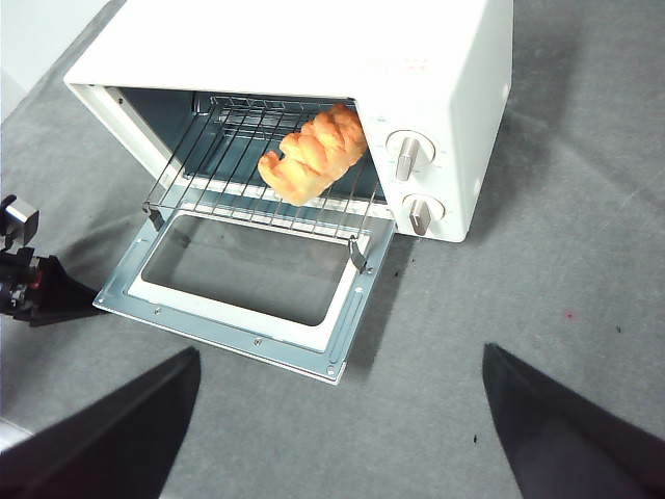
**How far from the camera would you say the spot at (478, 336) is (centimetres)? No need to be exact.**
Approximately 41 centimetres.

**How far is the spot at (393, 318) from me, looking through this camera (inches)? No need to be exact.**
Approximately 18 inches.

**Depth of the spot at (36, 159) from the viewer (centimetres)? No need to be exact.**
Approximately 74 centimetres.

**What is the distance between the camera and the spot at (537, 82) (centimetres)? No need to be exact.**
Approximately 54 centimetres.

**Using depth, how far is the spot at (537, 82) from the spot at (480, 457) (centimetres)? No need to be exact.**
Approximately 41 centimetres.

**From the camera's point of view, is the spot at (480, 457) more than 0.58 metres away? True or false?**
False.

